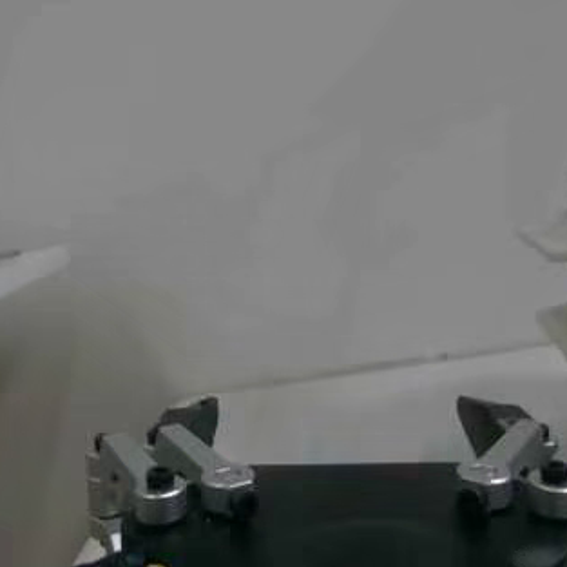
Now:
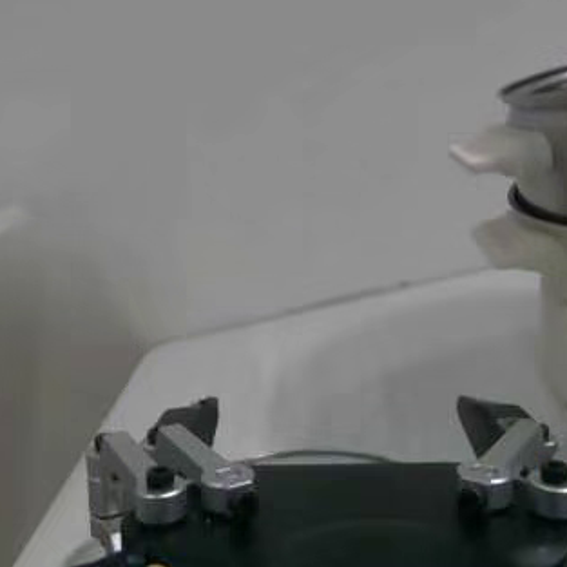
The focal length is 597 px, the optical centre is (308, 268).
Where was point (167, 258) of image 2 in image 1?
[207, 310]
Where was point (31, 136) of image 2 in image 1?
[85, 180]
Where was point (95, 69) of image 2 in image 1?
[154, 120]
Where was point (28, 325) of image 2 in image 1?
[60, 366]
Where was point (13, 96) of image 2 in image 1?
[72, 141]
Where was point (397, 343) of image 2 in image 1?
[440, 421]
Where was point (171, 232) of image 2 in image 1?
[213, 285]
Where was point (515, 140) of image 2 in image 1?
out of view
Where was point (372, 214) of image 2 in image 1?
[418, 283]
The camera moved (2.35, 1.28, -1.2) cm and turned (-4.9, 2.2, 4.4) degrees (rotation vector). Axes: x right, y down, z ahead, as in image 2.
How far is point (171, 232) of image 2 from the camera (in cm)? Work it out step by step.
Match in image 1: (213, 285)
Lens distortion: small
Corrected for the turn = (213, 285) rotated by (4.9, -2.2, -4.4) degrees = (189, 242)
Parallax in x = 189 - 171 = 18 px
Pixels from centre = 189 - 308 = -119 px
Depth = (focal length × move right - pixels from centre × move ahead) / parallax = (597 × 2.35 - (-119) × (-1.2)) / 18 = (1402.95 - 142.8) / 18 = 1260.15 / 18 = 70.0 cm
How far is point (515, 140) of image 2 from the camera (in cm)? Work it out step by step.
Match in image 1: out of view, so can't triangulate
Estimated depth ≈ 34.4 cm
